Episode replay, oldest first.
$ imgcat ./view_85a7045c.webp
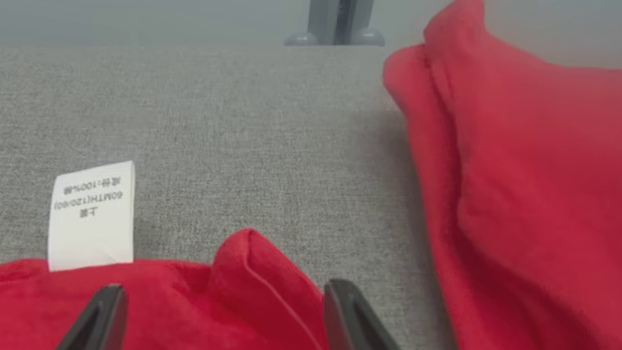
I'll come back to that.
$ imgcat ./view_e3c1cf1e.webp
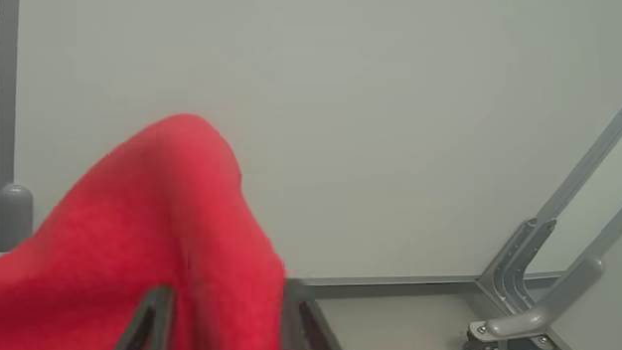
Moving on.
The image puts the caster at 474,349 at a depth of 986mm.
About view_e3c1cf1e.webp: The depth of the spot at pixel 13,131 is 503mm.
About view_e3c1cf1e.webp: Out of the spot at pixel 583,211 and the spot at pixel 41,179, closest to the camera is the spot at pixel 41,179.
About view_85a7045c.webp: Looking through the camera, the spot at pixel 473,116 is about 158mm away.
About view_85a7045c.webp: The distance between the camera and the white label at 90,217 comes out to 131mm.
